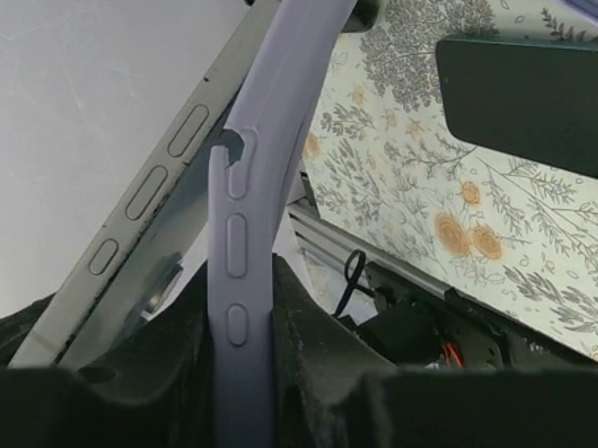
[request] distance from the spot at [452, 287] to the spot at [188, 72]?
(1) 30.3 inches (2) 8.7 inches (3) 4.7 inches (4) 16.2 inches
[reply] (4)
[request] How far into the scene is the spot at [350, 59], counting from the camera?
(1) 19.1 inches (2) 12.1 inches (3) 7.7 inches (4) 4.9 inches
[reply] (1)
[request] Tell me which of the spot at [590, 93] and the spot at [191, 53] is more distant from the lens.
(1) the spot at [590, 93] (2) the spot at [191, 53]
[reply] (2)
[request] What is the depth value of the spot at [188, 72]?
(1) 50.9 inches (2) 14.9 inches (3) 27.6 inches
[reply] (3)
[request] How much distance separates the camera from the spot at [67, 50]?
(1) 5.6 inches (2) 52.3 inches (3) 11.8 inches (4) 24.9 inches
[reply] (4)
